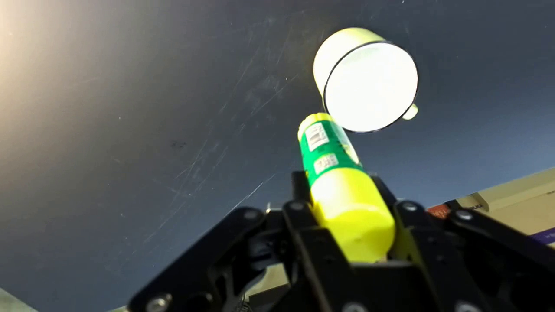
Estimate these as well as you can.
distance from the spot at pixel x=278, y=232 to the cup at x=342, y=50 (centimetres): 23.2
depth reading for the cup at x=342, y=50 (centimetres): 30.1
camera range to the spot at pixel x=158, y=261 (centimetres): 55.4
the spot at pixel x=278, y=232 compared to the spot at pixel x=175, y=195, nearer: spot at pixel x=278, y=232
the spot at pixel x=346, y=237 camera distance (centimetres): 12.5
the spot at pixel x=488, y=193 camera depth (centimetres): 157.0
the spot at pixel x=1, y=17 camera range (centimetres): 32.5
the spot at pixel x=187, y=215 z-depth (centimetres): 50.0
